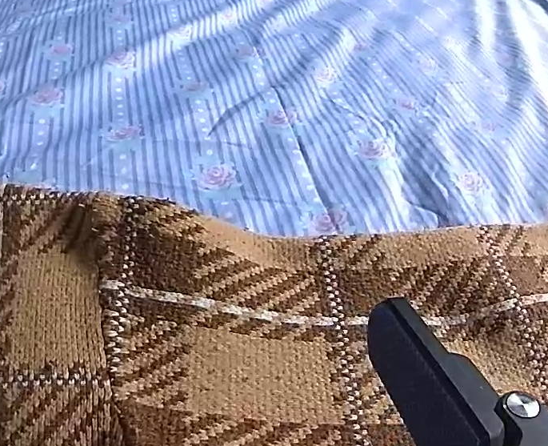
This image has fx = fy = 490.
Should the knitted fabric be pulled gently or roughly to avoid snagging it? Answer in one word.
Gently
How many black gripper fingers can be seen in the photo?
Just one
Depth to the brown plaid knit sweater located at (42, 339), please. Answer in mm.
180 millimetres.
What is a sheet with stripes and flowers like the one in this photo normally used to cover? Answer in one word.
Bed
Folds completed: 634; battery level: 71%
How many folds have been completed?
634 folds have been completed.
